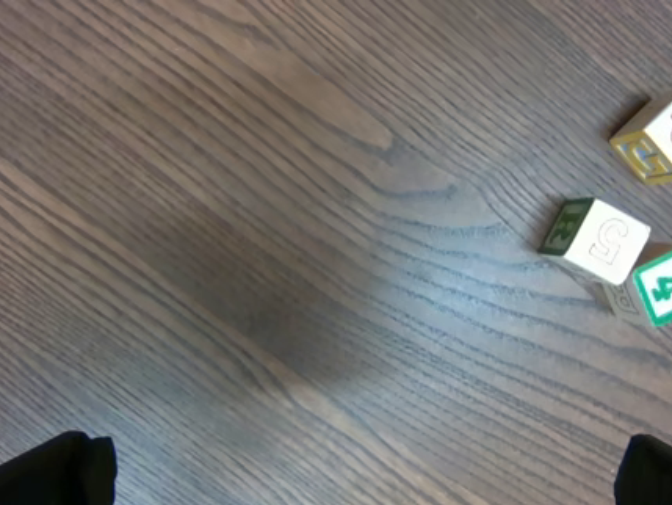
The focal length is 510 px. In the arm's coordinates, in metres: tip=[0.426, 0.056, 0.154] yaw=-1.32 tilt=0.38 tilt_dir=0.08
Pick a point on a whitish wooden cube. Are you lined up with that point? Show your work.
Whitish wooden cube: pixel (669, 138)
Spot straight below the gripper: (323, 324)
Error right in the picture ≈ 0.152 m
Error up in the picture ≈ 0.088 m
Picture right, in the arm's axes = (cos(yaw), sin(yaw)) = (cos(-1.32), sin(-1.32)) = (0.248, -0.969)
Picture up, in the arm's axes = (-sin(yaw), cos(yaw)) = (0.969, 0.248)
Move = error right × picture right + error up × picture up = 0.152 × (0.248, -0.969) + 0.088 × (0.969, 0.248) = (0.123, -0.125) m
Target = tip + move = (0.426, 0.056) + (0.123, -0.125) = (0.549, -0.069) m
Length of the move = √(0.123² + (-0.125)²) = 0.175 m
Lined up (within 0.02 m)? 0.175 ≥ 0.02, so no
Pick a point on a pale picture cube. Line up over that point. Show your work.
Pale picture cube: pixel (597, 237)
Spot straight below the gripper: (323, 324)
Error right in the picture ≈ 0.121 m
Error up in the picture ≈ 0.044 m
Picture right, in the arm's axes = (cos(yaw), sin(yaw)) = (cos(-1.32), sin(-1.32)) = (0.248, -0.969)
Picture up, in the arm's axes = (-sin(yaw), cos(yaw)) = (0.969, 0.248)
Move = error right × picture right + error up × picture up = 0.121 × (0.248, -0.969) + 0.044 × (0.969, 0.248) = (0.073, -0.106) m
Target = tip + move = (0.426, 0.056) + (0.073, -0.106) = (0.499, -0.050) m
Length of the move = √(0.073² + (-0.106)²) = 0.129 m
Lined up before the move (within 0.02 m)? 0.129 ≥ 0.02, so no
